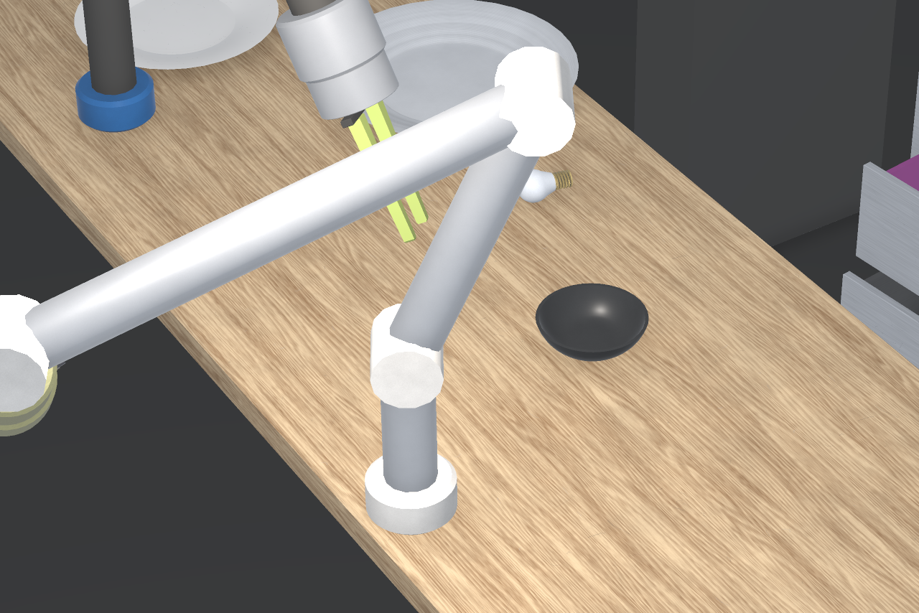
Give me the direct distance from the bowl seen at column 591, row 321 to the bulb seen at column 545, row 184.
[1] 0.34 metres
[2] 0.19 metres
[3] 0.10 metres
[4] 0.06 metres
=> [2] 0.19 metres
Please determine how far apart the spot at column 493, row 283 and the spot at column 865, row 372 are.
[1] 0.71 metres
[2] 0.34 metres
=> [2] 0.34 metres
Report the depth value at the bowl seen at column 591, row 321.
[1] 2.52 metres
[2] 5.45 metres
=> [1] 2.52 metres
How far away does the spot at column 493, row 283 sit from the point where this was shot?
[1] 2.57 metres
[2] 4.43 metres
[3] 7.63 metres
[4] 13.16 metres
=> [1] 2.57 metres
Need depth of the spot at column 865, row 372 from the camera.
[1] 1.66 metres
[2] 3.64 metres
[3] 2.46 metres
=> [3] 2.46 metres
